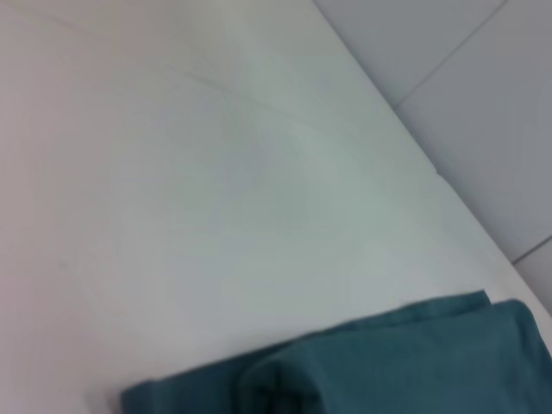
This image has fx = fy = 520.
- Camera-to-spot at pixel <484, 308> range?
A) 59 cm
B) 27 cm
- A
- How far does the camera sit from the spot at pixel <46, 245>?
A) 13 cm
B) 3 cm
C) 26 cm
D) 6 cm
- C
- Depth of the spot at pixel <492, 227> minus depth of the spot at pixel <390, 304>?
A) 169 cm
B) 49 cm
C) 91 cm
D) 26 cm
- B
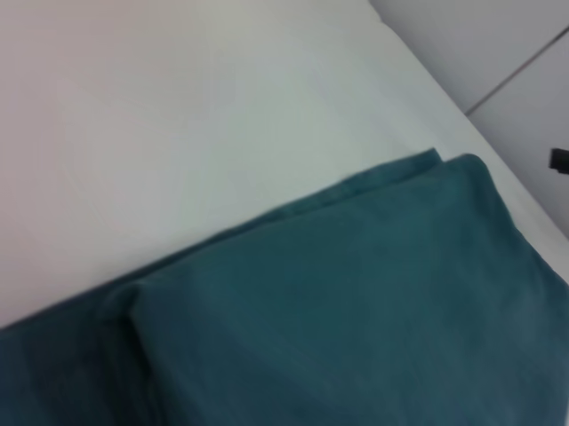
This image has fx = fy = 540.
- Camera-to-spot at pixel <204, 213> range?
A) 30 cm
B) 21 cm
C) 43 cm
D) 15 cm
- A
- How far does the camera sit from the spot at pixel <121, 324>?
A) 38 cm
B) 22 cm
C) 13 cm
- B
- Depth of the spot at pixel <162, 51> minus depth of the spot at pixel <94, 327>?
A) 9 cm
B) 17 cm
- B
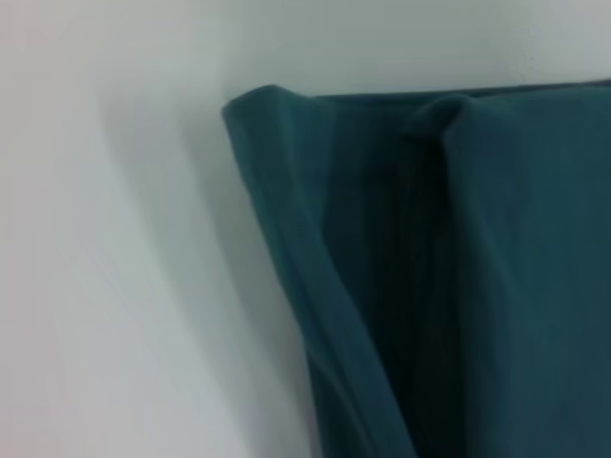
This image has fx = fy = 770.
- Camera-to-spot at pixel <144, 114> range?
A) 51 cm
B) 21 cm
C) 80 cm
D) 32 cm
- B
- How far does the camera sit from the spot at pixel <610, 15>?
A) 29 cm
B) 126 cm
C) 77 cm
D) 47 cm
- A
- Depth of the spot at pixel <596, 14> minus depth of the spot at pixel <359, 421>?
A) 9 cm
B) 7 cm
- B
